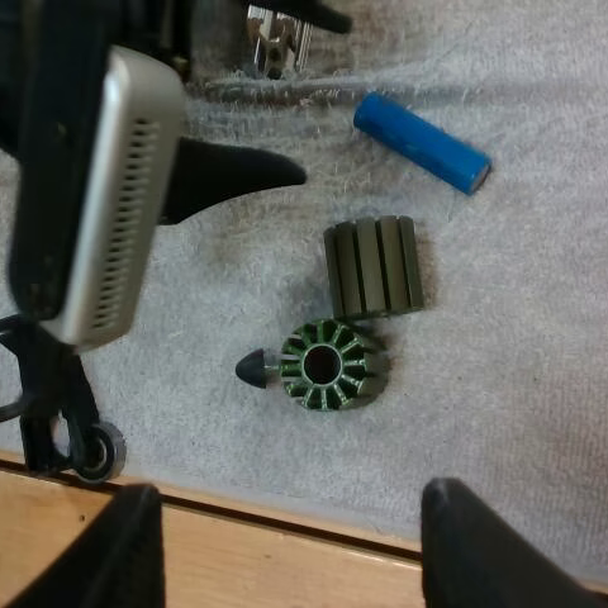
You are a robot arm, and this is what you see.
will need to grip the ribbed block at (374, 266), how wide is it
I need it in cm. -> ~3.8 cm
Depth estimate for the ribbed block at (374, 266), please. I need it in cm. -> ~32.5 cm
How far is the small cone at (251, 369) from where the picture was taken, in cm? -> ~37.1 cm
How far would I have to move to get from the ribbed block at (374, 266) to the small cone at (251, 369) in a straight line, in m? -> ~0.083 m
